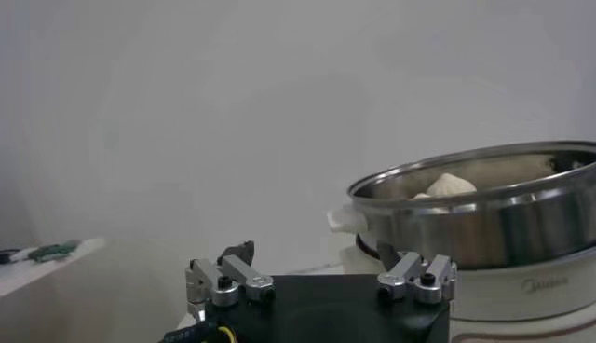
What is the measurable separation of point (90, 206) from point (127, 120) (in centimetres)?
22.2

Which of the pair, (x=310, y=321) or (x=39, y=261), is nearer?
(x=310, y=321)

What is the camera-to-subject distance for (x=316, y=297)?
0.525 feet

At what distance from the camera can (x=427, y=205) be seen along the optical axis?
0.291 metres

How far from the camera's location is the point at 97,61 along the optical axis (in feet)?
2.243

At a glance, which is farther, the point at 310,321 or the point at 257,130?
the point at 257,130

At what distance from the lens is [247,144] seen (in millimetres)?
703

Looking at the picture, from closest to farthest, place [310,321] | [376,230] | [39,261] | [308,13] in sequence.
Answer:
[310,321] → [376,230] → [39,261] → [308,13]

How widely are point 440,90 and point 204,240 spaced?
0.648 metres

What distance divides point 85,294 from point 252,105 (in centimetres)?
61.3

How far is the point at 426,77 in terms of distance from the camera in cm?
69.1

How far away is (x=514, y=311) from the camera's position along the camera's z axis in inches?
11.00

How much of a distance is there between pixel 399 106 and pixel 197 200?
513 mm

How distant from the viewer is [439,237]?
291mm

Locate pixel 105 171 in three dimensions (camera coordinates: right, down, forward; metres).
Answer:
(-0.455, -0.006, 0.708)

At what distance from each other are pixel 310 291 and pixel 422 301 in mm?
57

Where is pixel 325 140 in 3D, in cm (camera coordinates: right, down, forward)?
(5.6, -7.8, 70.4)

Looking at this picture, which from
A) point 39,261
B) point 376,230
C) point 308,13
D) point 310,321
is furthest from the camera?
point 308,13

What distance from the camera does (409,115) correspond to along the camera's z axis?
700 millimetres

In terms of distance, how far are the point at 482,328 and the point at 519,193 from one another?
13.5 cm

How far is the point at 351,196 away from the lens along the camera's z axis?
392 millimetres

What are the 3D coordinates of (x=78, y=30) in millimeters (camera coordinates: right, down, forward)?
(-497, -322, 677)

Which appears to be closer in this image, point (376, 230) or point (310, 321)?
point (310, 321)
